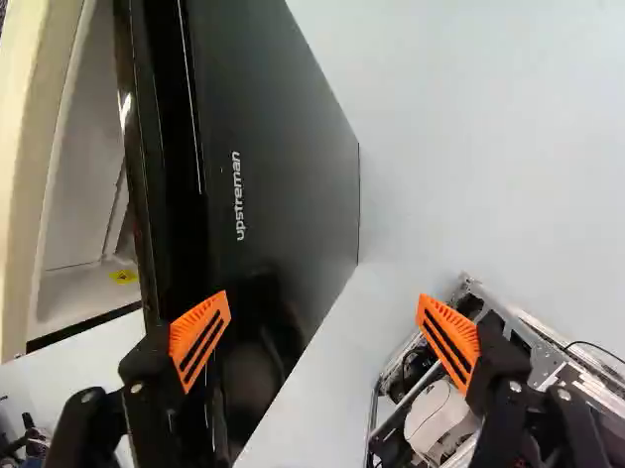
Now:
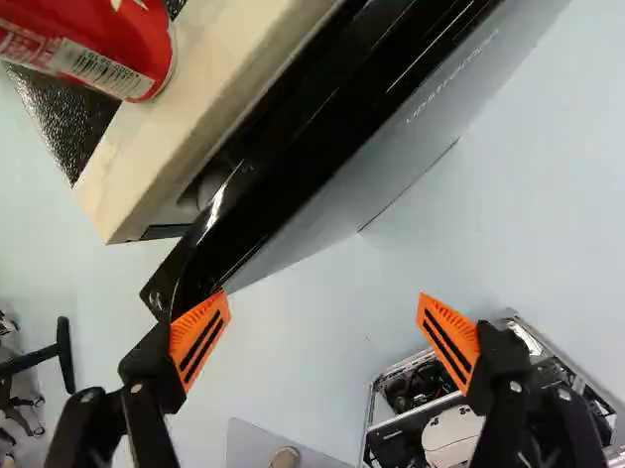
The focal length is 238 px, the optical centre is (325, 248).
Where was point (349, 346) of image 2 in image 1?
[346, 360]
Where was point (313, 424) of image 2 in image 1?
[345, 448]
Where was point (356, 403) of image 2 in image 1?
hidden
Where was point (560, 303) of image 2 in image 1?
[509, 250]
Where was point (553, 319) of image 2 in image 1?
[510, 267]
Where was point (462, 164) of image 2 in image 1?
[371, 163]
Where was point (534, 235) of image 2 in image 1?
[457, 199]
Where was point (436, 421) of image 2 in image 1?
[411, 407]
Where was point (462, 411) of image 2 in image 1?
[429, 389]
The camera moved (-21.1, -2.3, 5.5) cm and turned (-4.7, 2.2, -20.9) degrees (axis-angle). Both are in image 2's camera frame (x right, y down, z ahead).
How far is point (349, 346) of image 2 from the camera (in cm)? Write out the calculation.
Match in image 1: (346, 360)
Lens distortion: small
Corrected for the turn = (346, 360) rotated by (4.7, -2.2, 20.9) degrees = (300, 336)
Disparity in x = 300 - 349 = -49 px
Pixels from centre = 300 - 325 = -25 px
Depth = (focal length · move right - pixels from centre · move ahead) / disparity = (238 · (-21.1) - (-25) · 5.5) / (-49) = (-5021.8 - (-137.5)) / (-49) = -4884.3 / (-49) = 99.7 cm
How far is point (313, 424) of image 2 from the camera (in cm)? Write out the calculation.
Match in image 1: (345, 448)
Lens distortion: small
Corrected for the turn = (345, 448) rotated by (4.7, -2.2, 20.9) degrees = (270, 411)
Disparity in x = 270 - 313 = -43 px
Pixels from centre = 270 - 325 = -55 px
Depth = (focal length · move right - pixels from centre · move ahead) / disparity = (238 · (-21.1) - (-55) · 5.5) / (-43) = (-5021.8 - (-302.5)) / (-43) = -4719.3 / (-43) = 109.8 cm
